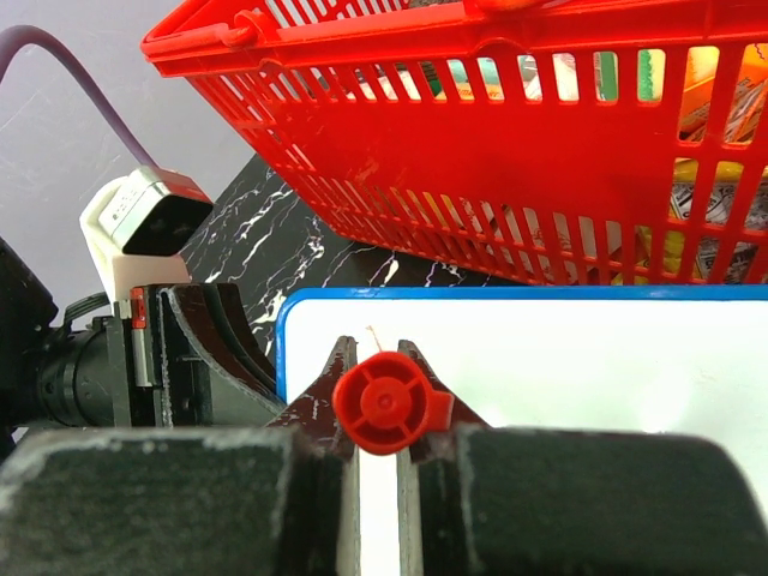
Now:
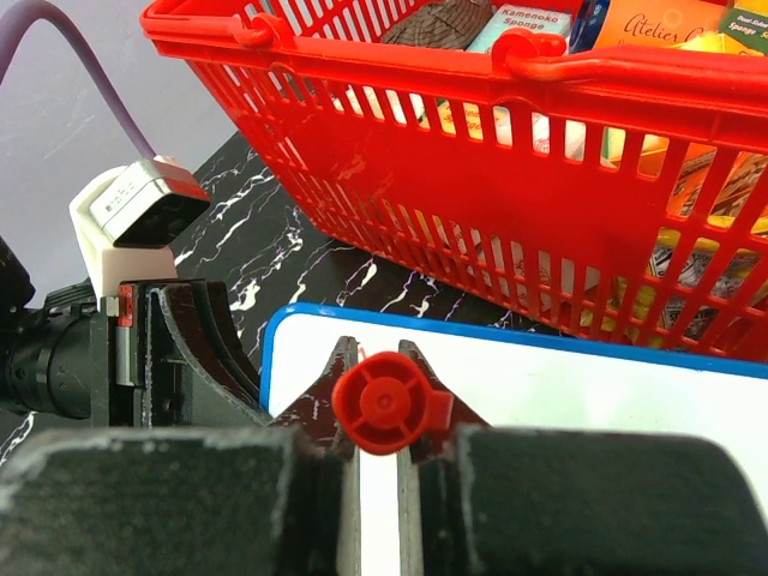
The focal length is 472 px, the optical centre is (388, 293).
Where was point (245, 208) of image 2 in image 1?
[267, 224]
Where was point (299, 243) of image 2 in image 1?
[320, 250]
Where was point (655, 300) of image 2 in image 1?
[685, 247]
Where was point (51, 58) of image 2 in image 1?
[76, 106]
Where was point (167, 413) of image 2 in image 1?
[187, 411]
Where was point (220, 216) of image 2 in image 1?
[244, 235]
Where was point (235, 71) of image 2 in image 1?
[235, 82]
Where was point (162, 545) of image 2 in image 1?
on the gripper
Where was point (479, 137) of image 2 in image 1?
[470, 97]
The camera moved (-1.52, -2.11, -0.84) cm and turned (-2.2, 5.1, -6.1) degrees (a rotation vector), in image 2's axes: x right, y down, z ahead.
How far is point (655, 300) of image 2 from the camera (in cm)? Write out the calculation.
Same point in image 1: (685, 247)
Lens distortion: small
With the camera's turn undone = (685, 247) rotated by (2.2, -5.1, 6.1) degrees = (634, 260)
Shift in y = 260 - 300 = -40 px
Pixels from centre = 260 - 293 = -33 px
Depth = (focal length * move down - pixels from centre * move ahead) / shift = (472 * (-2.11) - (-33) * (-0.84)) / (-40) = (-995.92 - 27.72) / (-40) = -1023.64 / (-40) = 25.6 cm
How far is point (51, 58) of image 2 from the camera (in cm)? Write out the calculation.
Same point in image 1: (76, 106)
Lens distortion: small
With the camera's turn undone = (76, 106) rotated by (2.2, -5.1, 6.1) degrees = (30, 34)
Shift in y = 34 - 58 = -24 px
Pixels from centre = 34 - 293 = -259 px
Depth = (focal length * move down - pixels from centre * move ahead) / shift = (472 * (-2.11) - (-259) * (-0.84)) / (-24) = (-995.92 - 217.56) / (-24) = -1213.48 / (-24) = 50.6 cm
